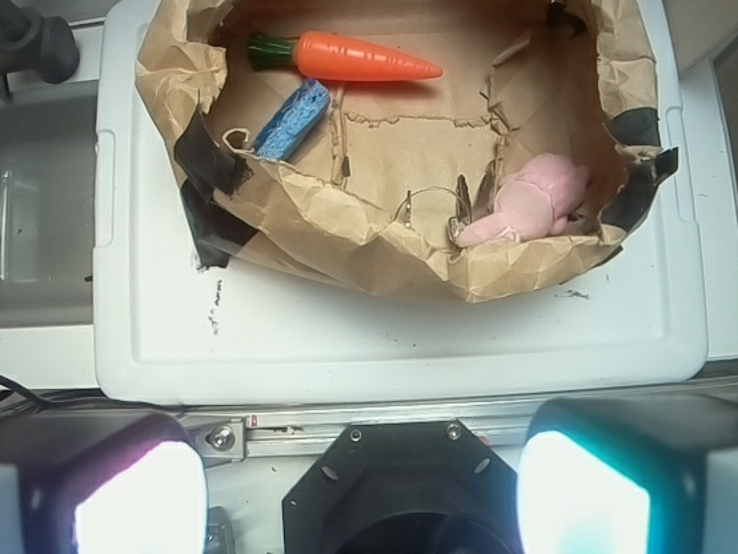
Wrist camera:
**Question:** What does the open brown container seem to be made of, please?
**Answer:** It seems to be made of crumpled brown paper.

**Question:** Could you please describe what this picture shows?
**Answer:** An open, crumpled brown container patched with black tape sits on a white plastic surface and holds several small items, with parts of a gripper visible along the bottom edge.

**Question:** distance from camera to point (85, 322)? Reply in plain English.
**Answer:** That's 29.4 centimeters.

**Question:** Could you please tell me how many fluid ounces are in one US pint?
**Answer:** There are 16 US fluid ounces in one US pint.

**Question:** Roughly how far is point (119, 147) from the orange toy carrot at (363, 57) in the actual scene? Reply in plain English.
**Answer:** I'd say 17.6 centimeters.

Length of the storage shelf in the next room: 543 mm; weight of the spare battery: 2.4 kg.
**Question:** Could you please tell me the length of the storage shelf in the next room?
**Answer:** 543 mm

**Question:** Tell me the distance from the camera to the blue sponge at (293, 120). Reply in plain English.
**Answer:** 27.6 centimeters.

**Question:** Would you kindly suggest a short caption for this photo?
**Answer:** Assorted items in a crumpled bag

